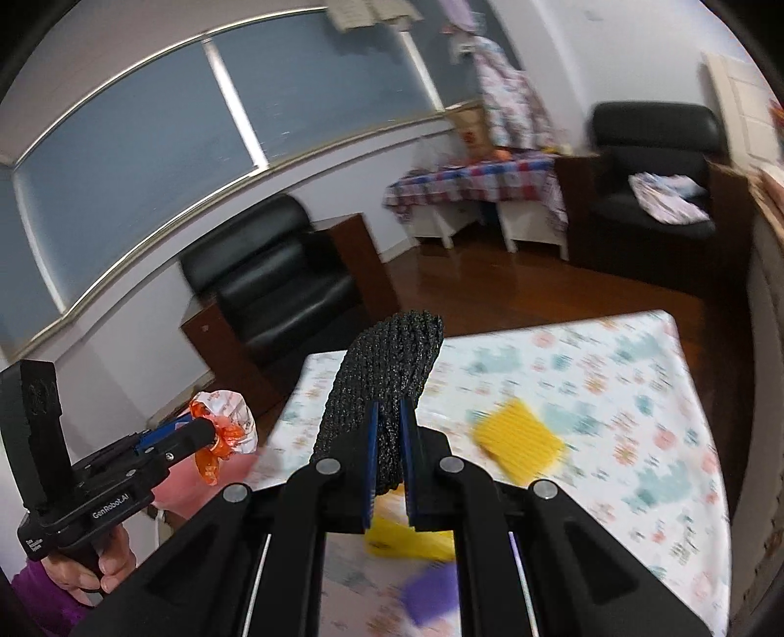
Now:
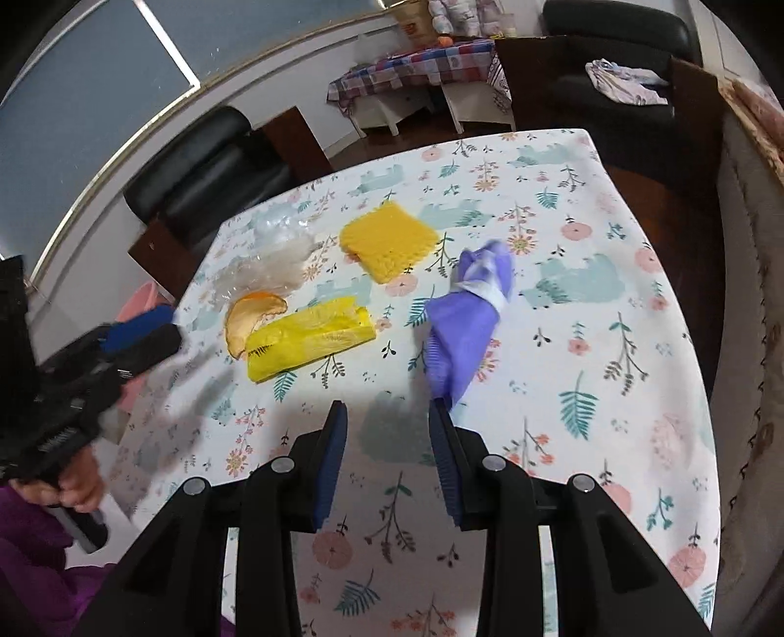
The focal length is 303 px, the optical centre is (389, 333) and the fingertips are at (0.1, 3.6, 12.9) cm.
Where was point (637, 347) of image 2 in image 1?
[694, 531]
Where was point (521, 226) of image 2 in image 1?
[625, 435]
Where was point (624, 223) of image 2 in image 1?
[696, 427]
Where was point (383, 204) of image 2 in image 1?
[505, 396]
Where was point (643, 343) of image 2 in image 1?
[697, 528]
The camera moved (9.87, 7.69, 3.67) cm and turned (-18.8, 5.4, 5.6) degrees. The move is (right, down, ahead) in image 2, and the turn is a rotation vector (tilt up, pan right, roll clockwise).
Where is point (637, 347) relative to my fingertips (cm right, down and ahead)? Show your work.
Match in image 1: (694, 531)
Lens distortion: too large to triangulate
Depth: about 11.6 cm
Right of the camera: about 12.7 cm
Down from the camera: about 0.7 cm
Offset = (right, down, depth) - fingertips = (12.7, 0.7, 11.6) - (0.1, 3.6, 12.9) = (12.6, -2.9, -1.3) cm
Would closing now pinch that exact spot? no
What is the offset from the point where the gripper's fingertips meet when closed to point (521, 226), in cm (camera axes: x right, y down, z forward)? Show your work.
Match in image 1: (625, 435)
Lens distortion: too large to triangulate
Depth: about 19.3 cm
Right of the camera: about 9.4 cm
Down from the camera: about -7.7 cm
Offset = (right, down, depth) - fingertips = (9.4, -7.7, 19.3) - (0.1, 3.6, 12.9) = (9.3, -11.3, 6.4) cm
Would closing now pinch that exact spot? no
